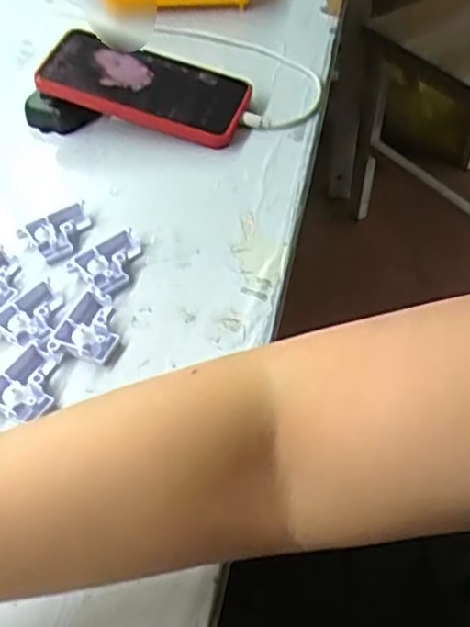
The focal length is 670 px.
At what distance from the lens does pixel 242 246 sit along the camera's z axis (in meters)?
0.457

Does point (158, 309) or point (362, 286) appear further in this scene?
point (362, 286)

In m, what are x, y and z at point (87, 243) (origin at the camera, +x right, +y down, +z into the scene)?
(-0.101, -0.047, 0.460)

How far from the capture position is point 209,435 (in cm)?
23.9

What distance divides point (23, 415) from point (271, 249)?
0.643 ft

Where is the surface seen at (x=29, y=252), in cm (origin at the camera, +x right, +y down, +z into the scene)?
(-13.9, -4.0, 45.3)

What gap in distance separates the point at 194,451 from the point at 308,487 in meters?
0.044

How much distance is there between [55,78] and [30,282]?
17.9 centimetres

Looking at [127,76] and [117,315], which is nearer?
[117,315]

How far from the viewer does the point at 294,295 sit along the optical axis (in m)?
1.608

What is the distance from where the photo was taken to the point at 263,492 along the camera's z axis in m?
0.244

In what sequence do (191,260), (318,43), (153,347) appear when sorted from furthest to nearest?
(318,43) → (191,260) → (153,347)

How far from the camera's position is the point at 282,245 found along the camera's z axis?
45.8cm

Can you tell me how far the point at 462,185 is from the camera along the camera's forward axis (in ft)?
4.925

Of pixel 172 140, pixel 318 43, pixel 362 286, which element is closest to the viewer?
pixel 172 140

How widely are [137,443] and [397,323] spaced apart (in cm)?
10.5

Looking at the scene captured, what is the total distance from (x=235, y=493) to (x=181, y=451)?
0.026m

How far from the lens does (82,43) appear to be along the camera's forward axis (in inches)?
22.19

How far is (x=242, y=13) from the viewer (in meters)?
0.658

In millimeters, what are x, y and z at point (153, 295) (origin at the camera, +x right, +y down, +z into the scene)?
(-52, -11, 428)

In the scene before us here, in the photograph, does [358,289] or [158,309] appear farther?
[358,289]

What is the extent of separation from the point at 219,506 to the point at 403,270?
143.1cm

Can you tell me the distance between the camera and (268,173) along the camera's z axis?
1.667 ft
